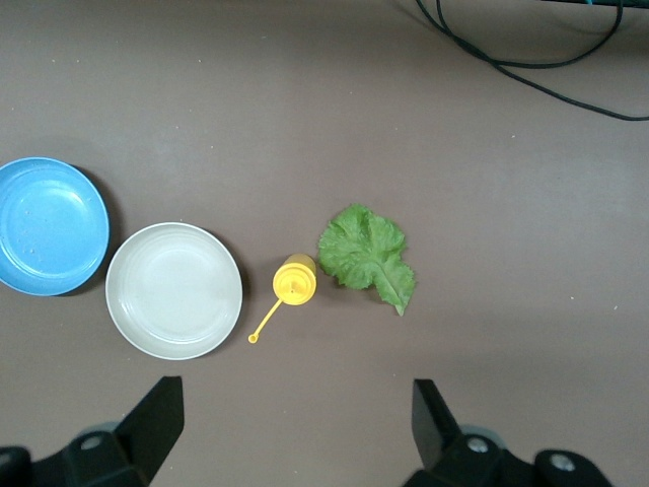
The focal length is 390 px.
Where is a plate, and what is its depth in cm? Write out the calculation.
Pixel: (174, 294)
Endpoints: (173, 222), (173, 359)
Size in the image = 359 - 222 = 137 px
Real size ≈ 19.8 cm
Distance from the camera = focal length × real size / size in the image = 390 × 19.8 / 137 = 56.4 cm
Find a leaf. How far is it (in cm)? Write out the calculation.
Pixel: (361, 246)
Endpoints: (325, 230), (414, 277)
Size in the image = √((414 - 325)² + (277 - 230)²) = 101 px
Real size ≈ 14.4 cm
Distance from the camera = focal length × real size / size in the image = 390 × 14.4 / 101 = 55.6 cm
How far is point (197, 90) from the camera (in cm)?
56.3
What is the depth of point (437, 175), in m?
0.563
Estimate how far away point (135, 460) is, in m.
0.113
